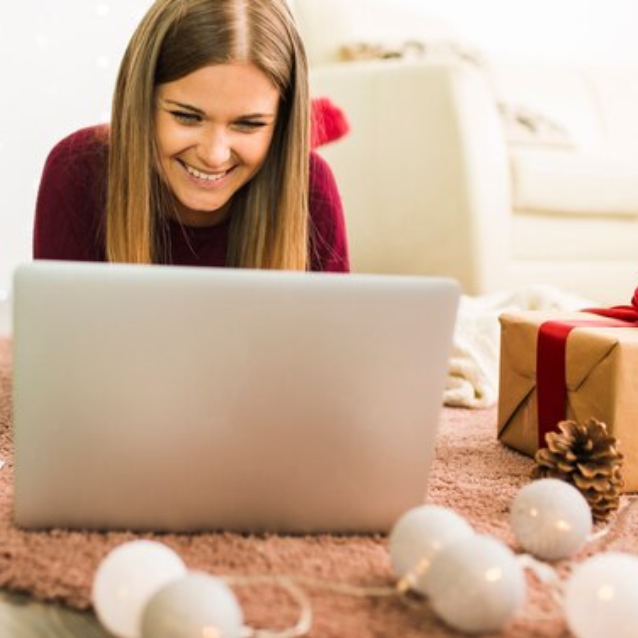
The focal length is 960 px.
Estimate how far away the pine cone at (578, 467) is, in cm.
101.9
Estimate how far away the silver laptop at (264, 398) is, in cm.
78.1
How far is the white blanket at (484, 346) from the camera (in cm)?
169.3
